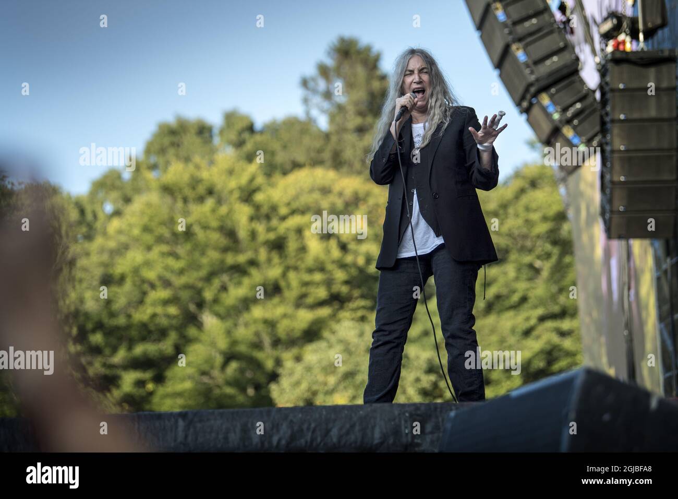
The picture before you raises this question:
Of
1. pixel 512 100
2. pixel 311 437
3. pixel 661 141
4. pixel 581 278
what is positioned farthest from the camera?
pixel 581 278

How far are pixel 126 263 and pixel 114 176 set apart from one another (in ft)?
39.9

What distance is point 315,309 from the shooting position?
2575cm

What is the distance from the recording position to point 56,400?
113 cm

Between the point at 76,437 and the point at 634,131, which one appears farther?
the point at 634,131

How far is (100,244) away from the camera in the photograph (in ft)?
92.8

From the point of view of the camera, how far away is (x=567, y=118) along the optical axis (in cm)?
609

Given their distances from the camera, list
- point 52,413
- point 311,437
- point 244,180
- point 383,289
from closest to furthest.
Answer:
1. point 52,413
2. point 311,437
3. point 383,289
4. point 244,180

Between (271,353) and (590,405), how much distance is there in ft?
79.4

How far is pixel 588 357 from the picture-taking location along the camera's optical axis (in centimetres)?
1431

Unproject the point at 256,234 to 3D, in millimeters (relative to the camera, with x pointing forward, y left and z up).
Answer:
(26438, 2719, 509)

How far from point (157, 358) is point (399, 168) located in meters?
23.1

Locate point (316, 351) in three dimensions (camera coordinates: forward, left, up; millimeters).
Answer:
(23328, 663, -2963)

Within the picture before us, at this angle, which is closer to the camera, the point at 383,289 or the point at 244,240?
the point at 383,289

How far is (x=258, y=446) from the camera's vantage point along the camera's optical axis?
1.74 meters

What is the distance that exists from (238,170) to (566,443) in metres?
27.4

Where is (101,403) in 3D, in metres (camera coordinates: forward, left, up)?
(1.19, 0.35, -0.23)

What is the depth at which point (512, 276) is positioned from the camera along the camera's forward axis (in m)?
26.0

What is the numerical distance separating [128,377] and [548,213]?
1458cm

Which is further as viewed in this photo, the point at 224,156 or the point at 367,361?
the point at 224,156

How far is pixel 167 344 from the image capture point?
25.0 metres

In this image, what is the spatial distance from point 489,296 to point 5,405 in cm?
2543

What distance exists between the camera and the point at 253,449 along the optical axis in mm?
1747
